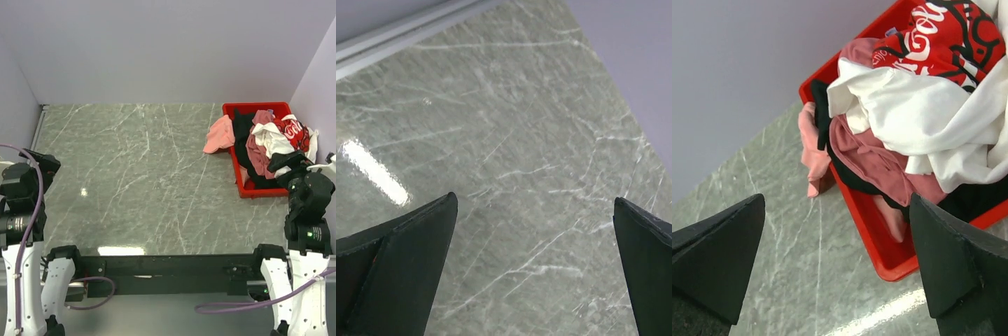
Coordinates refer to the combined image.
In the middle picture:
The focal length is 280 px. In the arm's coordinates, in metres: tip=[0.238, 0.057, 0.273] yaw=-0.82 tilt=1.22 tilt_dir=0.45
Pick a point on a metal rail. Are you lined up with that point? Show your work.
Metal rail: pixel (399, 31)
Where the gripper would land if it went straight down: (415, 219)
Offset right in the image ≈ -0.051 m
Offset up in the image ≈ 0.257 m
Image right, in the arm's axes = (cos(yaw), sin(yaw)) = (cos(-0.82), sin(-0.82)) = (0.682, -0.731)
Image up, in the arm's axes = (-sin(yaw), cos(yaw)) = (0.731, 0.682)
Move = offset right × image right + offset up × image up = -0.051 × (0.682, -0.731) + 0.257 × (0.731, 0.682) = (0.153, 0.213) m
New position = tip + move = (0.238, 0.057) + (0.153, 0.213) = (0.391, 0.270) m
Distance to move = √(0.153² + 0.213²) = 0.262 m
Lined up (within 0.02 m)? 0.262 ≥ 0.02, so no
